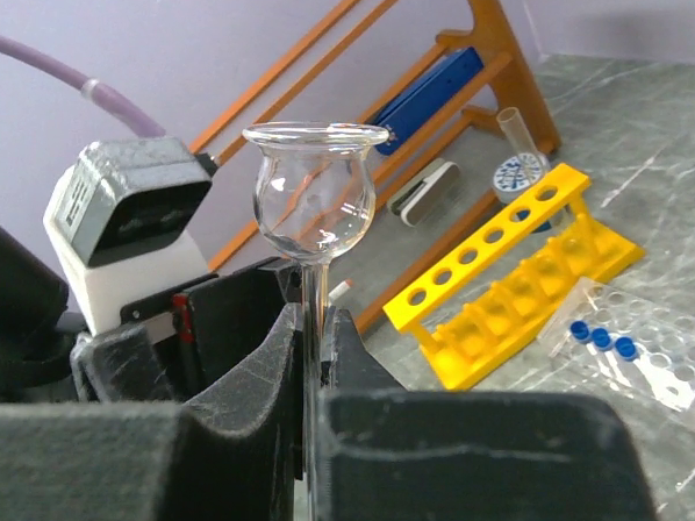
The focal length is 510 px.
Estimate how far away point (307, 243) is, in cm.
12.4
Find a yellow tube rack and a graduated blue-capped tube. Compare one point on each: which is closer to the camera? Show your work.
Yellow tube rack: at (488, 332), depth ≈ 51.3 cm
Graduated blue-capped tube: at (599, 335), depth ≈ 37.2 cm
Compare the depths: 37.2 < 51.3
Closer: graduated blue-capped tube
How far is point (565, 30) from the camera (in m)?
0.73
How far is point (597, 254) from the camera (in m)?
0.50
